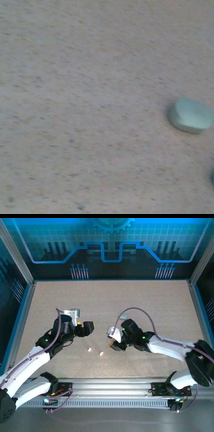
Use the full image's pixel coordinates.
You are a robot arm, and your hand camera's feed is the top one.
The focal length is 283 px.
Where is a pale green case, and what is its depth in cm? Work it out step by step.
Pixel: (192, 115)
Edges: (168, 108), (212, 123)
Apparent size = √((212 - 168)² + (123 - 108)²) = 46 px
Real size ≈ 6.2 cm
Distance = focal length × real size / apparent size = 283 × 6.2 / 46 = 38.1 cm
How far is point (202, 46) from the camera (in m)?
0.49
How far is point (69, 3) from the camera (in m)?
0.39
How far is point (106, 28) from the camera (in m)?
0.40
